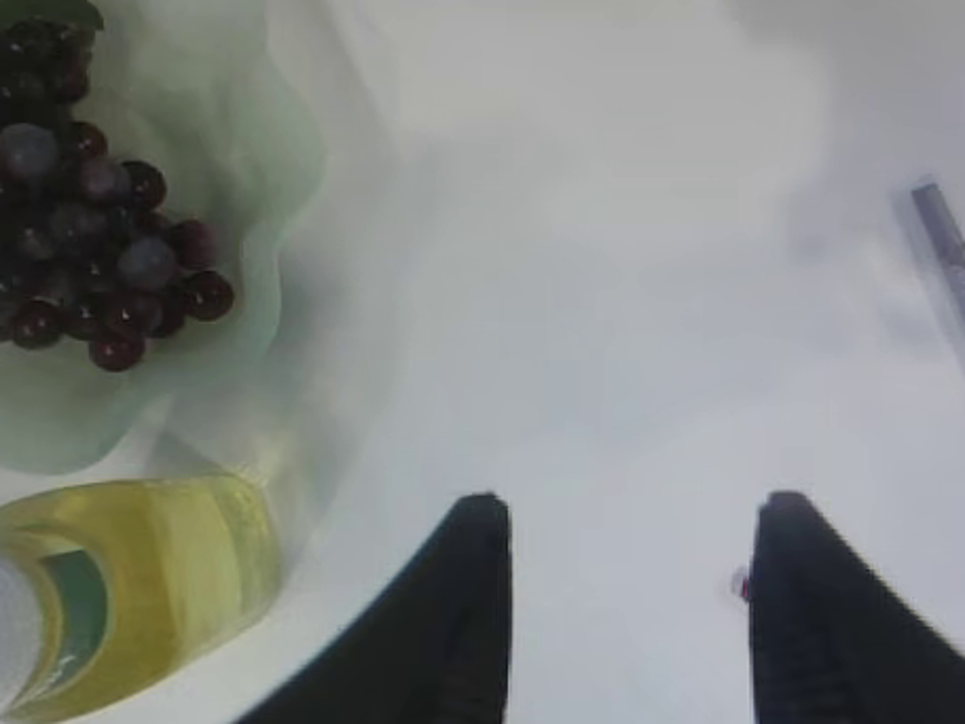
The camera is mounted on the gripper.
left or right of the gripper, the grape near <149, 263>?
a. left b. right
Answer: a
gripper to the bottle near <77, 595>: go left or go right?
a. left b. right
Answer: a
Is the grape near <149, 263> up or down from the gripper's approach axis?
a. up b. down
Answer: b
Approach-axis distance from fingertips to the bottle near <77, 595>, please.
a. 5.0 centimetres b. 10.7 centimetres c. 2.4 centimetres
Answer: b
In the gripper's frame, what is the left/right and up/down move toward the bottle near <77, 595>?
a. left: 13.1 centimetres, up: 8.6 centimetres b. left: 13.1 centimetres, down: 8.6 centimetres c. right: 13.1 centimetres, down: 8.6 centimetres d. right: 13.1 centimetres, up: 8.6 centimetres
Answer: b
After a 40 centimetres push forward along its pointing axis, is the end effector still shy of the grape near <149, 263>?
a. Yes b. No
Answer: b
